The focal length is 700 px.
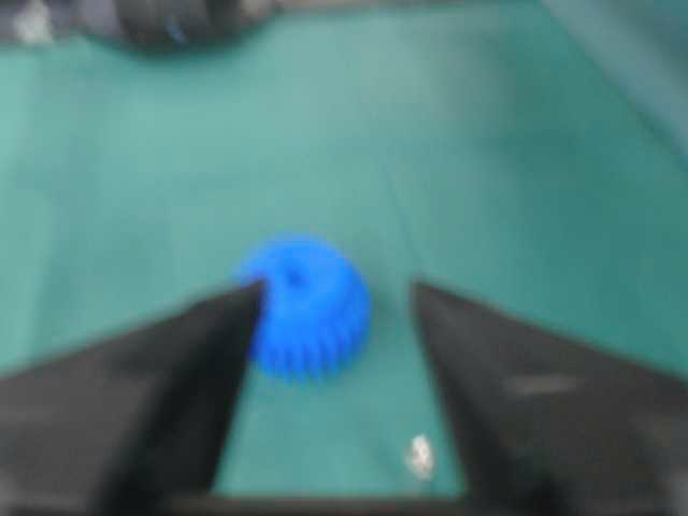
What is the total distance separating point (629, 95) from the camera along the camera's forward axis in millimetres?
594

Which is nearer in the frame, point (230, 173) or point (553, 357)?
point (553, 357)

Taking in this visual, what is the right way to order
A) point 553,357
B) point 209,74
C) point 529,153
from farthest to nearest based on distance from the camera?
point 209,74, point 529,153, point 553,357

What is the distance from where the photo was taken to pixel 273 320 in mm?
372

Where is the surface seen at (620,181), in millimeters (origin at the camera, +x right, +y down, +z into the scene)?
(208, -64, 516)

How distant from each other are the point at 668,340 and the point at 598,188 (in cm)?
14.4

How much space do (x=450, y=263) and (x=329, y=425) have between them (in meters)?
0.146

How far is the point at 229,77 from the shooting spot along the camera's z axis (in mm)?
632

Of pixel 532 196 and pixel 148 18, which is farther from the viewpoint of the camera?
pixel 148 18

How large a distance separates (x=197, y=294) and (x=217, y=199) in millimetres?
96

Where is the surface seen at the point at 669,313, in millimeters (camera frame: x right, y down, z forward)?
(199, 27, 422)

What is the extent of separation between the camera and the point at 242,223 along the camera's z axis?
49.3 centimetres

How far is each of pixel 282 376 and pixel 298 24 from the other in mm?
438

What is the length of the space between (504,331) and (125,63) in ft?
2.024

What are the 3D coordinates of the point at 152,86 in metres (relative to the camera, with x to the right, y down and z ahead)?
(-0.167, -0.162, 0.624)

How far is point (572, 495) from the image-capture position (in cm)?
8.1

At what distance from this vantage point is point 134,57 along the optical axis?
2.161ft

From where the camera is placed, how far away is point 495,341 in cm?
11.1

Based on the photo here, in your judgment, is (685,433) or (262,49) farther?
(262,49)

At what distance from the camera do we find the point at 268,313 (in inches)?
14.61

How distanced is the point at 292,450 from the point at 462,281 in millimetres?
160

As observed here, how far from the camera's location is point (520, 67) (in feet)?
2.078

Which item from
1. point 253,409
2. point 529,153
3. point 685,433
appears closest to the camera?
point 685,433
